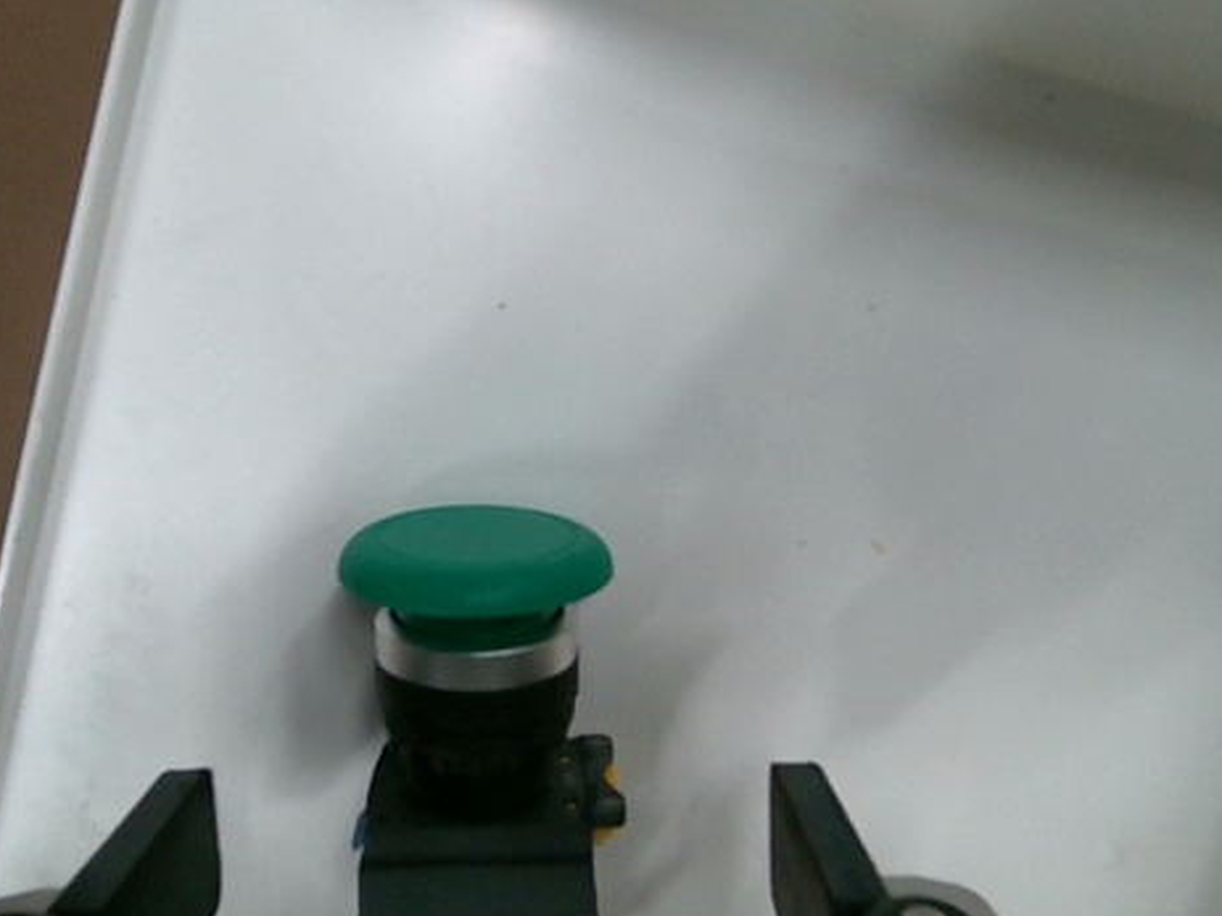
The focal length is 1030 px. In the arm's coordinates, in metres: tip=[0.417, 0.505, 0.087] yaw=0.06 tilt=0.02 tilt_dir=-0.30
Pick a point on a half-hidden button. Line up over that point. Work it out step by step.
Half-hidden button: pixel (476, 682)
Where the gripper would land: (493, 793)
Gap right in the picture ≈ 0.000 m
Gap up in the picture ≈ 0.027 m
Picture right, in the arm's axes = (cos(yaw), sin(yaw)) = (cos(0.06), sin(0.06)) = (0.998, 0.060)
Picture up, in the arm's axes = (-sin(yaw), cos(yaw)) = (-0.060, 0.998)
Move = gap right * picture right + gap up * picture up = 0.000 * (0.998, 0.060) + 0.027 * (-0.060, 0.998) = (-0.002, 0.027) m
Goal = tip + move = (0.417, 0.505) + (-0.002, 0.027) = (0.415, 0.532) m
Distance to move = sqrt((-0.002)^2 + 0.027^2) = 0.027 m
Lined up already (within 0.02 m)? 0.027 >= 0.02, so no
